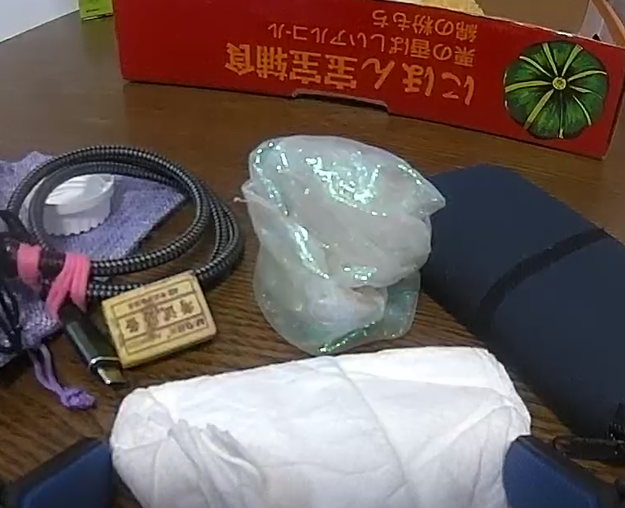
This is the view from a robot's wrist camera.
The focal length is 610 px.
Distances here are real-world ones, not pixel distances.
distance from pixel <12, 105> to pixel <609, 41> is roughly 0.407 m
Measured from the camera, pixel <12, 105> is 0.381 m away.
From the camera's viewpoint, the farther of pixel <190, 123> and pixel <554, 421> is pixel <190, 123>.
